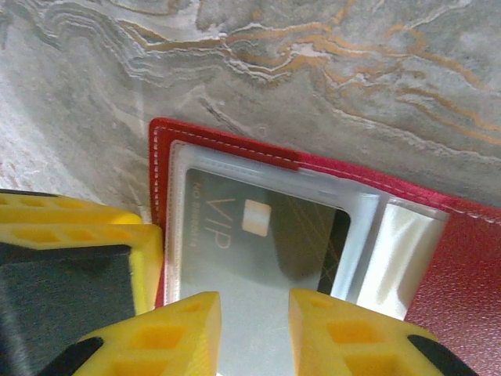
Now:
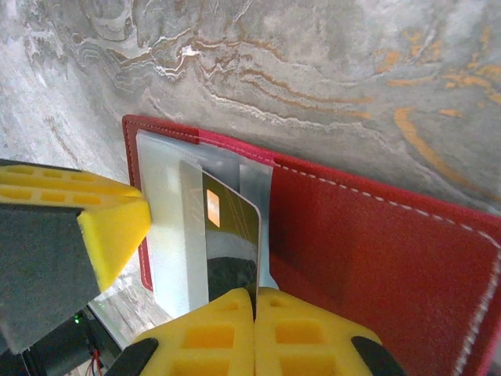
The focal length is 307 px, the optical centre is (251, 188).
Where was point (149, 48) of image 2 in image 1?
[222, 35]
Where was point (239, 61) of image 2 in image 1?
[399, 77]
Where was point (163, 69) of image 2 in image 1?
[245, 65]
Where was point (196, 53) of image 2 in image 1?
[319, 55]
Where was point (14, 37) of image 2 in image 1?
out of view
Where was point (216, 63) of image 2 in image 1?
[356, 73]
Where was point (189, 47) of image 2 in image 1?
[307, 45]
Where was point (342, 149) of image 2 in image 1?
out of view
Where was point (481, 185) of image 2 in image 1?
out of view
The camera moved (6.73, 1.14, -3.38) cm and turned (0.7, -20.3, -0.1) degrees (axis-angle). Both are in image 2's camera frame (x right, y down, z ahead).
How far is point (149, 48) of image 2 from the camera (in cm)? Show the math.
In image 1: (222, 35)
Lens distortion: small
With the camera's turn undone = (222, 35) rotated by (-0.7, 20.3, 0.1) degrees = (333, 35)
Disparity in x = 333 - 149 = 184 px
Pixels from centre = 333 - 251 = 82 px
Depth = (focal length * move right - pixels from centre * move ahead) / disparity = (307 * 6.73 - 82 * (-3.38)) / 184 = (2066.11 - (-277.16)) / 184 = 2343.27 / 184 = 12.7 cm
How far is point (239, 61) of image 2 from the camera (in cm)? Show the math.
In image 1: (399, 77)
Lens distortion: small
With the camera's turn undone = (399, 77) rotated by (-0.7, 20.3, 0.1) degrees = (568, 50)
Disparity in x = 568 - 239 = 329 px
Pixels from centre = 568 - 251 = 317 px
Depth = (focal length * move right - pixels from centre * move ahead) / disparity = (307 * 6.73 - 317 * (-3.38)) / 329 = (2066.11 - (-1071.46)) / 329 = 3137.57 / 329 = 9.5 cm
